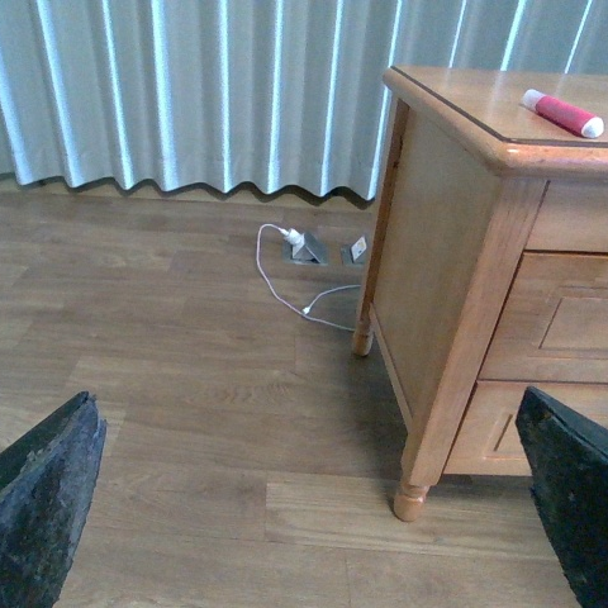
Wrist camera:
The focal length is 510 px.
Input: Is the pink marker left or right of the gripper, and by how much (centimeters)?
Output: 25.2 cm right
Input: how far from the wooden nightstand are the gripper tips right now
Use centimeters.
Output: about 42.2 cm
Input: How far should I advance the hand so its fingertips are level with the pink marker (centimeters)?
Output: about 34.2 cm
